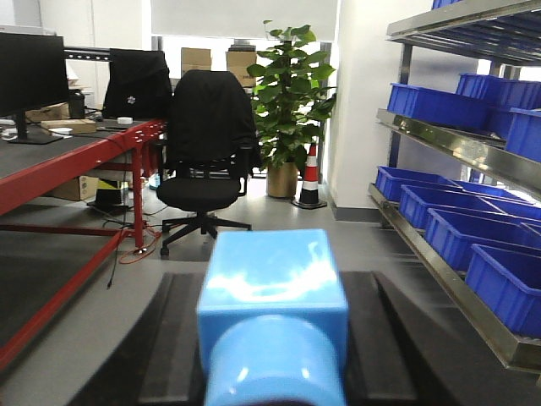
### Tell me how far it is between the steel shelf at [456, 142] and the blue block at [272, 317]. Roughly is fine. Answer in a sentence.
Measured in 3D, the distance from the steel shelf at [456, 142] to the blue block at [272, 317] is 1.77 m.

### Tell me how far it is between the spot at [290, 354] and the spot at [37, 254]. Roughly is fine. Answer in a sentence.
Measured in 3D, the distance from the spot at [290, 354] to the spot at [37, 254] is 2.78 m.

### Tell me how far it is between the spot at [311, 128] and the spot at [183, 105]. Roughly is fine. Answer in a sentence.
Measured in 3D, the distance from the spot at [311, 128] to the spot at [183, 105] is 1.04 m.

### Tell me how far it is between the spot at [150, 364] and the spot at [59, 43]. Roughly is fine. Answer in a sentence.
Measured in 3D, the distance from the spot at [150, 364] to the spot at [59, 43] is 2.24 m.

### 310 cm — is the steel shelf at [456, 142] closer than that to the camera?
Yes.

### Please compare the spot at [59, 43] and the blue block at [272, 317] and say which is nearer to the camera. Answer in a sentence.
Between the blue block at [272, 317] and the spot at [59, 43], the nearer to the camera turns out to be the blue block at [272, 317].

